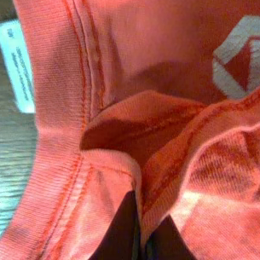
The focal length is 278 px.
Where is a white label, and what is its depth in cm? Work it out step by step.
Position in the image: (14, 64)
Edge pixels: (5, 21), (31, 114)
Apparent size = √((31 − 5)² + (114 − 21)²) = 97 px
Real size ≈ 3.5 cm
Distance = focal length × real size ÷ apparent size = 278 × 3.5 ÷ 97 = 10.0 cm
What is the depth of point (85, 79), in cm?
10.3
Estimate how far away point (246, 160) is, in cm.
11.4
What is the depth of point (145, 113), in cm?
10.7
